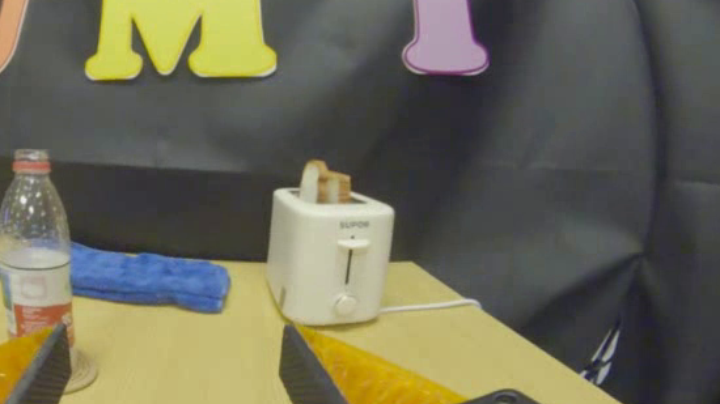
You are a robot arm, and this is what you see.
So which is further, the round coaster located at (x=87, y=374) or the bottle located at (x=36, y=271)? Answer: The round coaster
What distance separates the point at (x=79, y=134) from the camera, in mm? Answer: 618 millimeters
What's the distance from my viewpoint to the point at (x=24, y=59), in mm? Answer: 591 millimeters
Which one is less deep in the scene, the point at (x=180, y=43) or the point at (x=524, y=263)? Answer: The point at (x=180, y=43)
